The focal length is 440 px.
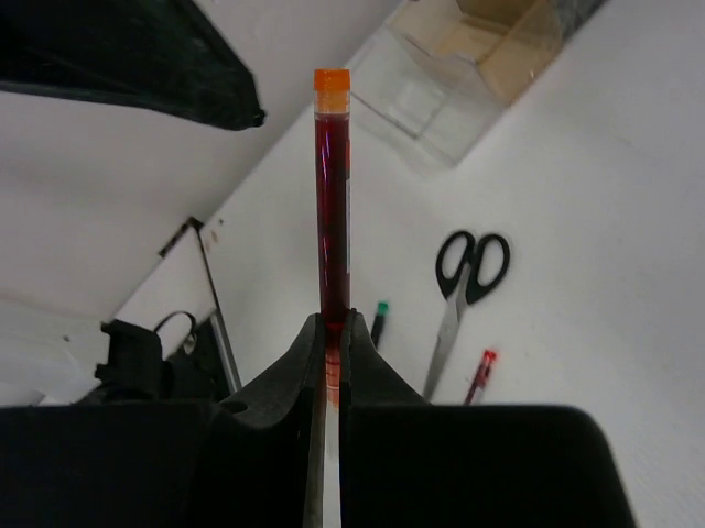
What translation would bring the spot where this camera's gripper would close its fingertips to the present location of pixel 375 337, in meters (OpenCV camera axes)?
(0.024, 0.044, 0.243)

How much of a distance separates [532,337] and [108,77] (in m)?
0.296

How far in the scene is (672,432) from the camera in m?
0.243

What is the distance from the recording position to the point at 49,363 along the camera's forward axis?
1.164 feet

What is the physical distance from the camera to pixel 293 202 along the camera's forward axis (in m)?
0.559

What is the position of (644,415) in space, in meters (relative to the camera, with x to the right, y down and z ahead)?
(0.172, 0.088, 0.254)

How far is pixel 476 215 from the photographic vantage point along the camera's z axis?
38.0cm

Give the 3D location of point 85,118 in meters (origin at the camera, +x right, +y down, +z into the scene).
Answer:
(-0.349, -0.193, 0.558)

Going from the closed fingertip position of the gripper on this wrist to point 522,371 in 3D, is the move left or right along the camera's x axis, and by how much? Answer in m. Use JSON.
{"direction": "right", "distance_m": 0.124}

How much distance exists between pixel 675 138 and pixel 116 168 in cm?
64.8

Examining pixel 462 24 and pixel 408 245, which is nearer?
pixel 408 245

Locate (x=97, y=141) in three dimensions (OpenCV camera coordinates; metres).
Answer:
(-0.347, -0.170, 0.582)

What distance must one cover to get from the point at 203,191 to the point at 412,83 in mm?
372

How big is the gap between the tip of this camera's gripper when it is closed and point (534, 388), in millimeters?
206

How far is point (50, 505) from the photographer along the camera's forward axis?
29 millimetres

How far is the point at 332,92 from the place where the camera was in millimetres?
107

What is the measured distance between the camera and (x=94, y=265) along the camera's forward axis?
0.700 meters

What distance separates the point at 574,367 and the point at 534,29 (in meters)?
0.275

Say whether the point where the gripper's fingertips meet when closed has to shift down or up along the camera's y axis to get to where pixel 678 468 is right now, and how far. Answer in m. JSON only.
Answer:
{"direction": "down", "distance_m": 0.091}

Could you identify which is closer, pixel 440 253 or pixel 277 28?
pixel 440 253

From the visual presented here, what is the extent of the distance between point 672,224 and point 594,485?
1.055 feet

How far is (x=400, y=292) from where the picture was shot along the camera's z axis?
399mm

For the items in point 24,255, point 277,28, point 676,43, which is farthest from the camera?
point 24,255

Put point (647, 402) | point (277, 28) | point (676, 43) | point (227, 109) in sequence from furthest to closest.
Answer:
point (277, 28) → point (676, 43) → point (647, 402) → point (227, 109)

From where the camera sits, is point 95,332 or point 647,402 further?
point 95,332

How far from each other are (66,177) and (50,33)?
0.597 meters

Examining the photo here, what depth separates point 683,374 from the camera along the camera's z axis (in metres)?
0.250
